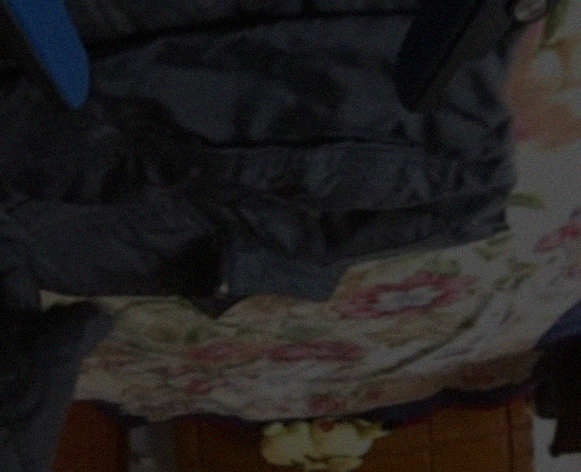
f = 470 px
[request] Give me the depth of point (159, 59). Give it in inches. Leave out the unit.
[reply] 9.2
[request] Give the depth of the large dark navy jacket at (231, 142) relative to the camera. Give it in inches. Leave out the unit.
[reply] 11.6
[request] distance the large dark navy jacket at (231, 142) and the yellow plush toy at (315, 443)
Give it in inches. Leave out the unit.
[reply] 58.9
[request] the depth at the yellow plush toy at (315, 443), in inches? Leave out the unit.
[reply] 61.4
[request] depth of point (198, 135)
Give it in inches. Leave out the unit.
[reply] 11.3
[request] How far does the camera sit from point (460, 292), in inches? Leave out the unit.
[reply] 26.3
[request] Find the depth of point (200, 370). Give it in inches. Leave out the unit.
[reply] 40.8
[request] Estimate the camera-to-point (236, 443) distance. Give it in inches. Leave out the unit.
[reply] 70.5
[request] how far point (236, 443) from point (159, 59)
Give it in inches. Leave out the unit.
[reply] 71.8
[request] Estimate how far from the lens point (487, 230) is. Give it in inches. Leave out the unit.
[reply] 15.6
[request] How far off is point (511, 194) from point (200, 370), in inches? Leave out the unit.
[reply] 32.2
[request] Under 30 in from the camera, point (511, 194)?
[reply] yes
